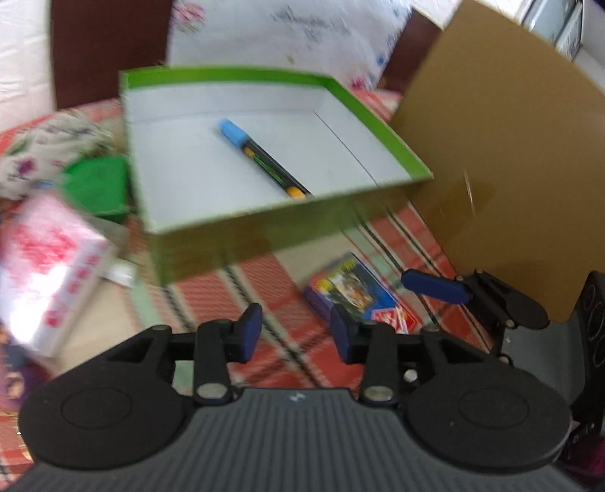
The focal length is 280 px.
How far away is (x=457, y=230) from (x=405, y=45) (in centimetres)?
49.0

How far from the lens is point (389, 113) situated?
49.3 centimetres

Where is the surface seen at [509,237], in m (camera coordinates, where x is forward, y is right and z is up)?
(0.219, 0.212, 0.005)

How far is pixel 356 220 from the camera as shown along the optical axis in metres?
0.252

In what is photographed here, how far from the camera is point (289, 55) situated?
39.2cm

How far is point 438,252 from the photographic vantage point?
29.3 cm

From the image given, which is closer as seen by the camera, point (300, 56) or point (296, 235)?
point (296, 235)

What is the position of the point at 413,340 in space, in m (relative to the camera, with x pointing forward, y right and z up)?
(0.086, 0.040, -0.033)

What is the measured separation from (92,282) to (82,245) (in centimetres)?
2.5

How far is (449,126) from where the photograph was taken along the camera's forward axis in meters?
0.258

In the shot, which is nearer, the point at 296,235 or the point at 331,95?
the point at 296,235

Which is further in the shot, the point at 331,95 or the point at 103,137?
the point at 331,95

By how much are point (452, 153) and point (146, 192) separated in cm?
30.7

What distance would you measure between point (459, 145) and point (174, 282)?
29.9 cm

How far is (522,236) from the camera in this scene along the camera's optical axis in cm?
20.6

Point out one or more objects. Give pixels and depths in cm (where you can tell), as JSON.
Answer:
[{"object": "brown cardboard sheet", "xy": [503, 151], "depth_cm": 20.8}, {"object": "green tray", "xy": [287, 223], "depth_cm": 18.7}, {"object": "blue card box", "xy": [352, 291]}, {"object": "floral pouch", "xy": [49, 140]}, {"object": "blue cap", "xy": [234, 132], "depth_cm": 27.0}]

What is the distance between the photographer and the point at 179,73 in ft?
0.762

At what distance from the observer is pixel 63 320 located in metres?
0.121
